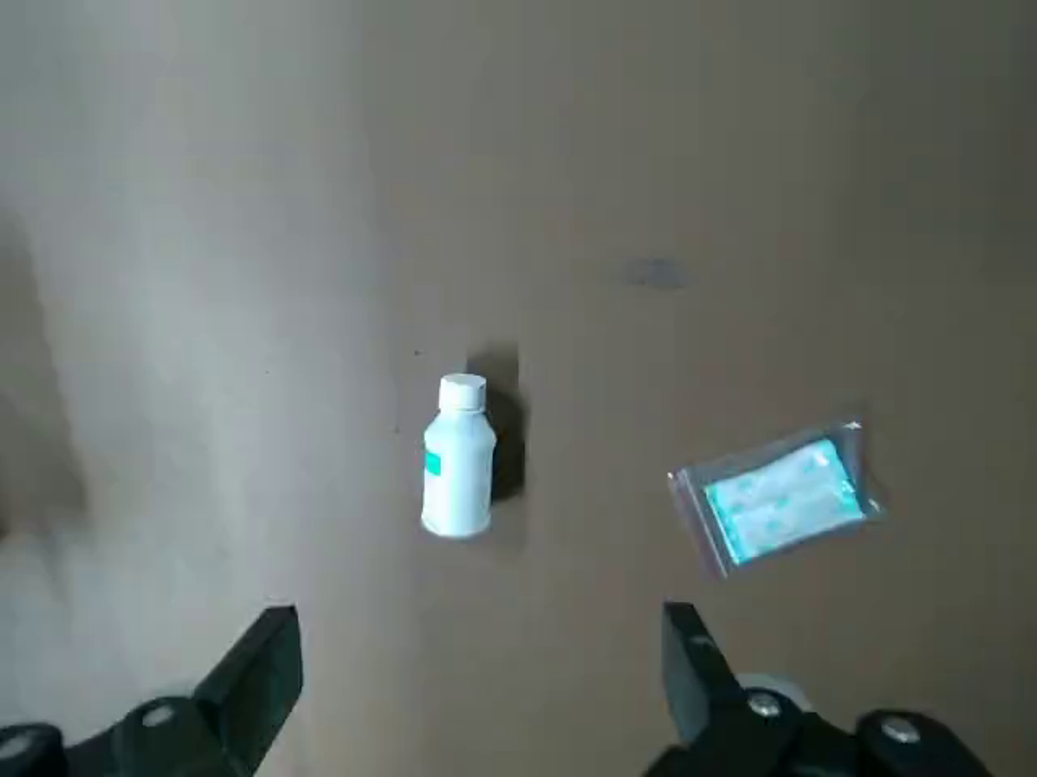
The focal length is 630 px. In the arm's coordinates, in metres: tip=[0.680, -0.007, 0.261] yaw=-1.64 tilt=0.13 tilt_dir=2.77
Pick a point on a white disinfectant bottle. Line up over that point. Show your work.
White disinfectant bottle: at (459, 437)
Spot straight below the gripper: (524, 381)
Gap right in the image ≈ -0.037 m
Gap up in the image ≈ -0.026 m
Image right, in the arm's axes = (cos(yaw), sin(yaw)) = (cos(-1.64), sin(-1.64)) = (-0.069, -0.998)
Image up, in the arm's axes = (-sin(yaw), cos(yaw)) = (0.998, -0.069)
Move = gap right × image right + gap up × image up = -0.037 × (-0.069, -0.998) + (-0.026) × (0.998, -0.069) = (-0.023, 0.039) m
Goal = tip + move = (0.680, -0.007) + (-0.023, 0.039) = (0.657, 0.032) m
Length of the move = √((-0.023)² + 0.039²) = 0.045 m
Lined up before the move (within 0.02 m)? 0.045 ≥ 0.02, so no
